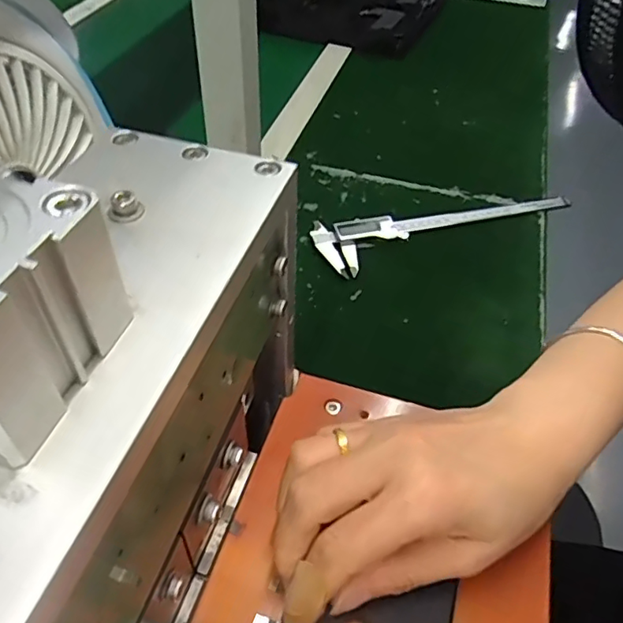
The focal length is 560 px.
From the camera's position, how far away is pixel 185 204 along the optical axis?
0.639 feet

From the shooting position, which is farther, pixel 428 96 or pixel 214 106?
pixel 428 96

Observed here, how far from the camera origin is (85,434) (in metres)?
0.137

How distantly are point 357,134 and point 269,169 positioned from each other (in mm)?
541

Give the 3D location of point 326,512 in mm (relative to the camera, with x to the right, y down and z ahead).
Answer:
(5, 76, 212)

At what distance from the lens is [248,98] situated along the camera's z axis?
49.8 cm

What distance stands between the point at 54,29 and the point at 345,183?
32.5cm

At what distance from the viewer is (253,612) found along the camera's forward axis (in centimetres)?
22.9

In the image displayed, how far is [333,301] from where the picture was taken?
1.651 feet

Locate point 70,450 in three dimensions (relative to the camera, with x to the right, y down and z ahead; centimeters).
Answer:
(-5.7, 3.3, 13.3)

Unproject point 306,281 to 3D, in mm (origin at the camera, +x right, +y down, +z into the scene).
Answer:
(-5, -27, 521)

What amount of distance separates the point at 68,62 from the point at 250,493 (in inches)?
12.80

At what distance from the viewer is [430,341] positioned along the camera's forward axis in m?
0.483

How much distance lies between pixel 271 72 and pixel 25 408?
0.890m

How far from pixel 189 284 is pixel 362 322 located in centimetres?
33.2

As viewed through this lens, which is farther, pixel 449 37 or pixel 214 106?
pixel 449 37

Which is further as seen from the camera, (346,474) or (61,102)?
(61,102)

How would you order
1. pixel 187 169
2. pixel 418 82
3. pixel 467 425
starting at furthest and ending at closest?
pixel 418 82
pixel 467 425
pixel 187 169

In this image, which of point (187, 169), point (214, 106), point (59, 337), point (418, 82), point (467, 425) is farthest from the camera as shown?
point (418, 82)

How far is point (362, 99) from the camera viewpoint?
2.450 ft

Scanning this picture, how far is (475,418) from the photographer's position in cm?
24.6

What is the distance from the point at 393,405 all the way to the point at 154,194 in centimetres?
16.9

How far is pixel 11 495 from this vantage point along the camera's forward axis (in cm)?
12.2
